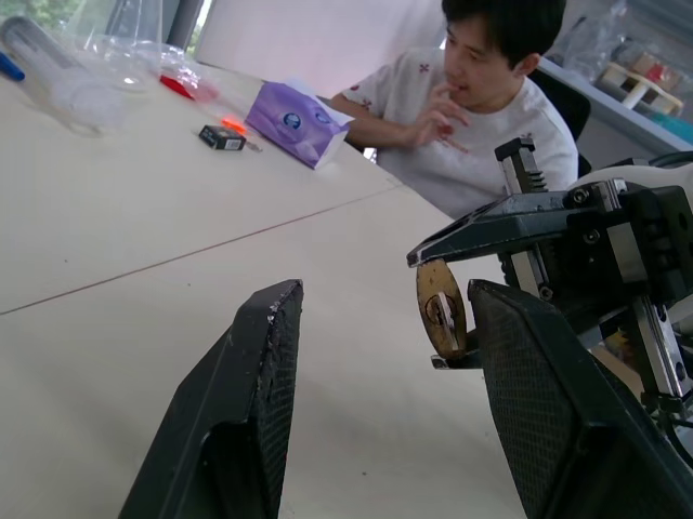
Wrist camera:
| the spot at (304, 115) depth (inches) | 21.5 |
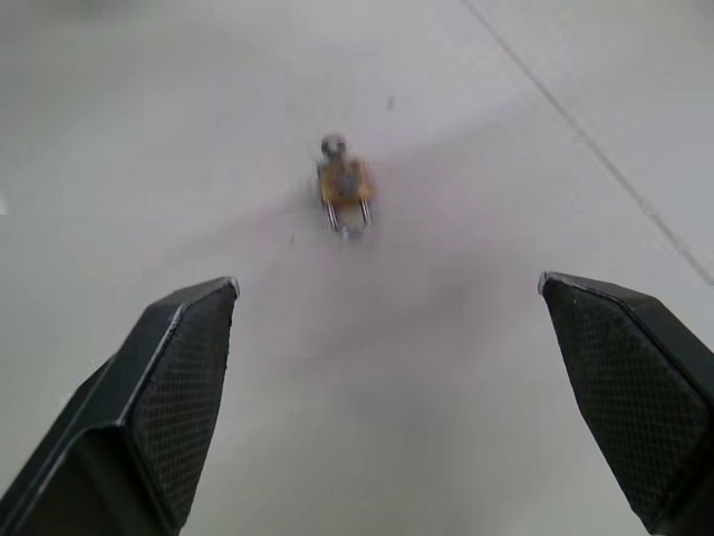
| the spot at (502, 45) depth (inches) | 10.6 |
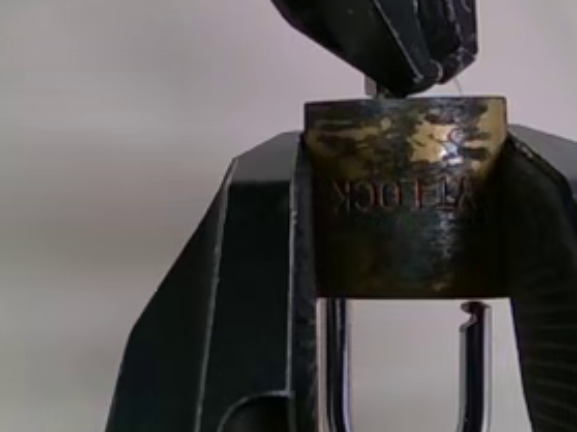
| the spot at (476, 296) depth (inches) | 3.7 |
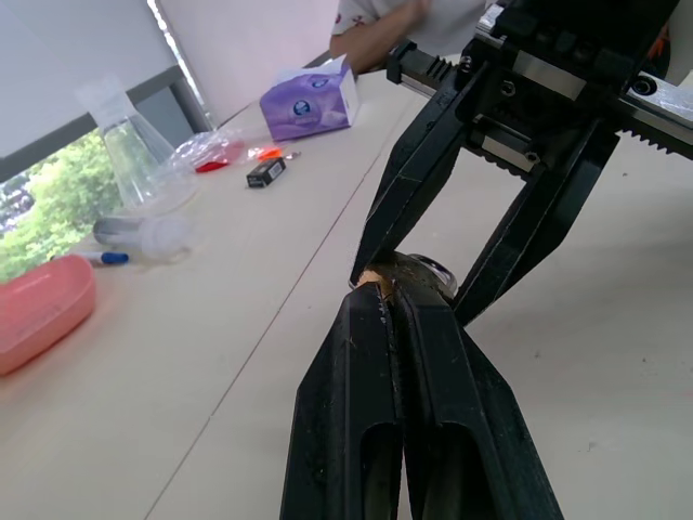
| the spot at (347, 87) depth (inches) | 22.0 |
